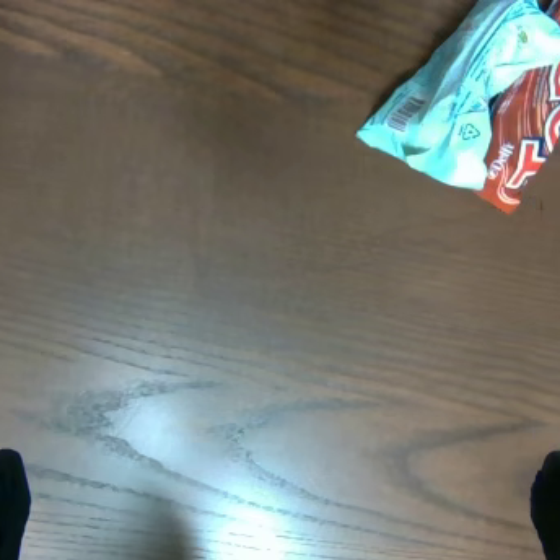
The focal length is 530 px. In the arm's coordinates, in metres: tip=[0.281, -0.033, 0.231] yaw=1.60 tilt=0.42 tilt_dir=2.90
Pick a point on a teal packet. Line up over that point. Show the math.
Teal packet: at (428, 127)
Where the gripper would land: (232, 327)
Offset right in the picture ≈ 0.106 m
Offset up in the picture ≈ 0.116 m
Picture right, in the arm's axes = (cos(yaw), sin(yaw)) = (cos(1.60), sin(1.60)) = (-0.029, 1.000)
Picture up, in the arm's axes = (-sin(yaw), cos(yaw)) = (-1.000, -0.029)
Move = offset right × picture right + offset up × picture up = 0.106 × (-0.029, 1.000) + 0.116 × (-1.000, -0.029) = (-0.119, 0.103) m
Target = tip + move = (0.281, -0.033) + (-0.119, 0.103) = (0.162, 0.070) m
Length of the move = √((-0.119)² + 0.103²) = 0.157 m
Already lined up (within 0.02 m)? 0.157 ≥ 0.02, so no
